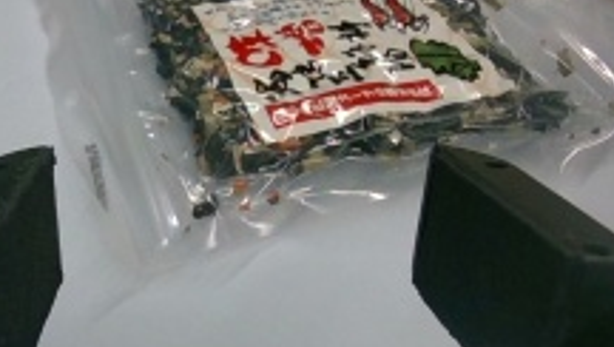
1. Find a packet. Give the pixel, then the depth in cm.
(339,78), 28cm
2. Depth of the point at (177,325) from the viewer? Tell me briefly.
The point at (177,325) sits about 20cm away.
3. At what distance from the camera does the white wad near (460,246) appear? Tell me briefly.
I can't tell, because I don't see any white wad.
